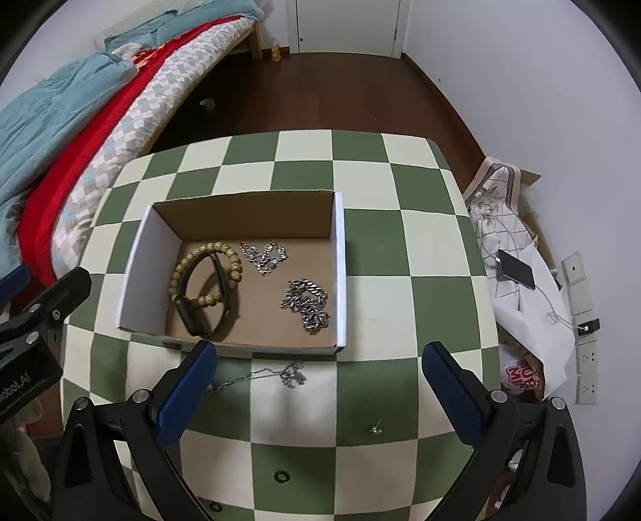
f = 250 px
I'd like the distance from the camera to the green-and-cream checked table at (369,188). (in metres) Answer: 0.281 m.
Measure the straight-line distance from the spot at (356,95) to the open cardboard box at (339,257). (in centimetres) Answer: 139.3 cm.
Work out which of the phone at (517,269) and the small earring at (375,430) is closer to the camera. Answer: The small earring.
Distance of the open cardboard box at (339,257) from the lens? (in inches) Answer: 6.6 in.
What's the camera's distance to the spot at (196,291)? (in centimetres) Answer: 23.2 cm.
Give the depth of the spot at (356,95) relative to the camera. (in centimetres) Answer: 112.4 cm.
